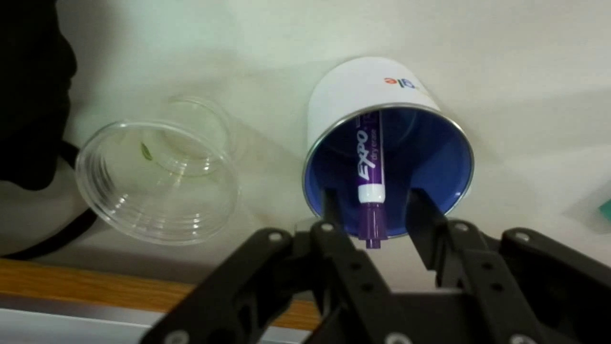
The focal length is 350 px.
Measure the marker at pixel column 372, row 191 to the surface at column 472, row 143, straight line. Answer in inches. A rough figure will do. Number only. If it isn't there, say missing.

5

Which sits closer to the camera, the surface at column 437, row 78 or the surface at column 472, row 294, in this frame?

surface at column 472, row 294

